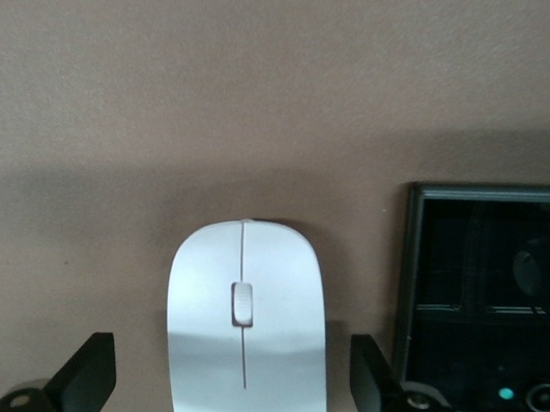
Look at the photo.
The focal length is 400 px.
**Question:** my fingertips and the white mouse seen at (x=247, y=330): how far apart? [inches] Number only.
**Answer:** 1.5

